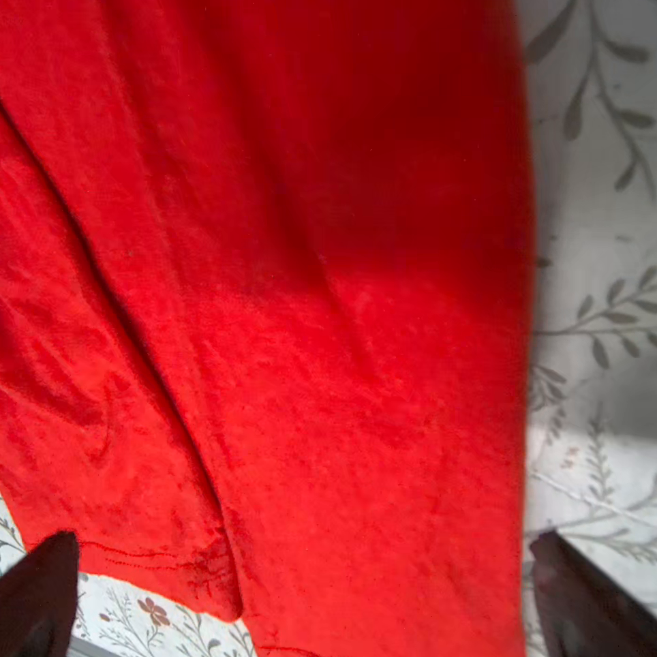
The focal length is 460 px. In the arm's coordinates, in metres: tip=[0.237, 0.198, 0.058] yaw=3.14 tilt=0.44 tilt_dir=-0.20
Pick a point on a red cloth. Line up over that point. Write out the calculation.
Red cloth: pixel (173, 123)
Where the gripper would land: (371, 425)
Gap right in the image: about -0.055 m
Gap up in the image: about 0.077 m
Image right, in the arm's axes = (cos(yaw), sin(yaw)) = (cos(3.14), sin(3.14)) = (-1.000, 0.002)
Image up, in the arm's axes = (-sin(yaw), cos(yaw)) = (-0.002, -1.000)
Move = gap right * image right + gap up * image up = -0.055 * (-1.000, 0.002) + 0.077 * (-0.002, -1.000) = (0.055, -0.077) m
Target = tip + move = (0.237, 0.198) + (0.055, -0.077) = (0.292, 0.121) m
Distance to move = sqrt(0.055^2 + (-0.077)^2) = 0.095 m
Already lined up (within 0.02 m)? 0.095 >= 0.02, so no
